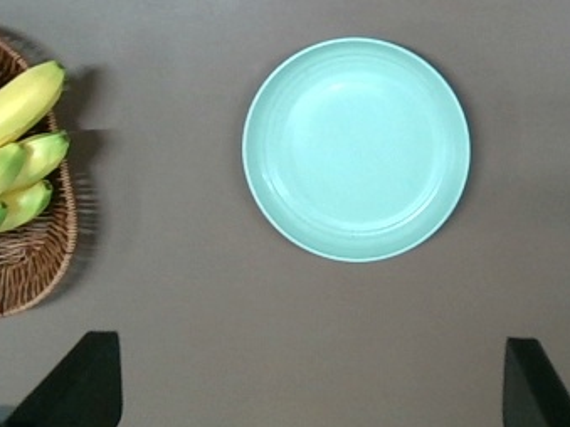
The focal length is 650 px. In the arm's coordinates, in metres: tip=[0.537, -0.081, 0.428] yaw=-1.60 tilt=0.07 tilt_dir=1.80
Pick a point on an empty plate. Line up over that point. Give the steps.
Empty plate: at (358, 148)
Spot straight below the gripper: (378, 146)
Offset right in the image ≈ -0.017 m
Offset up in the image ≈ -0.002 m
Image right, in the arm's axes = (cos(yaw), sin(yaw)) = (cos(-1.60), sin(-1.60)) = (-0.029, -1.000)
Image up, in the arm's axes = (-sin(yaw), cos(yaw)) = (1.000, -0.029)
Move = offset right × image right + offset up × image up = -0.017 × (-0.029, -1.000) + (-0.002) × (1.000, -0.029) = (-0.002, 0.017) m
Goal = tip + move = (0.537, -0.081) + (-0.002, 0.017) = (0.535, -0.064) m
Length of the move = √((-0.002)² + 0.017²) = 0.017 m
Already lined up (within 0.02 m)? 0.017 < 0.02, so yes
